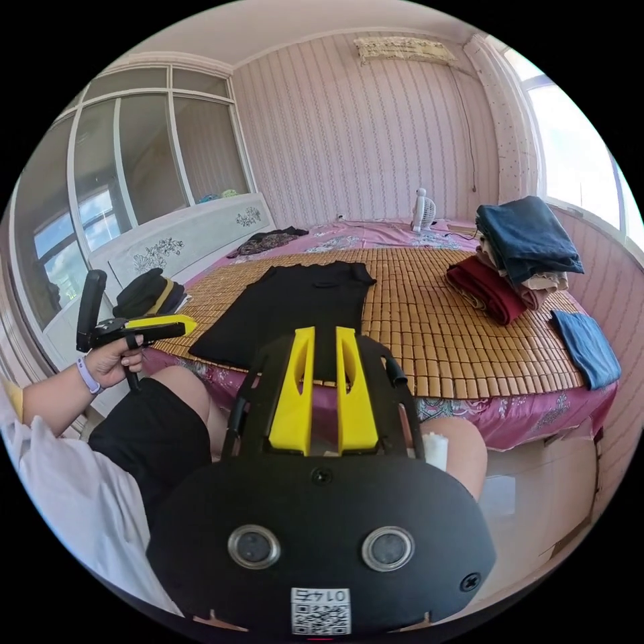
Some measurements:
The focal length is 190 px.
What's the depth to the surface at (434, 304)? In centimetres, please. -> Its depth is about 55.9 centimetres.
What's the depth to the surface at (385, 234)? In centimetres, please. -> Its depth is about 136.5 centimetres.
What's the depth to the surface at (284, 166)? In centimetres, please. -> Its depth is about 190.6 centimetres.
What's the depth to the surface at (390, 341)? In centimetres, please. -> Its depth is about 47.5 centimetres.
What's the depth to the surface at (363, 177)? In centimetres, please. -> Its depth is about 181.7 centimetres.
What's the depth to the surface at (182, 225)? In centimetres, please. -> Its depth is about 125.8 centimetres.
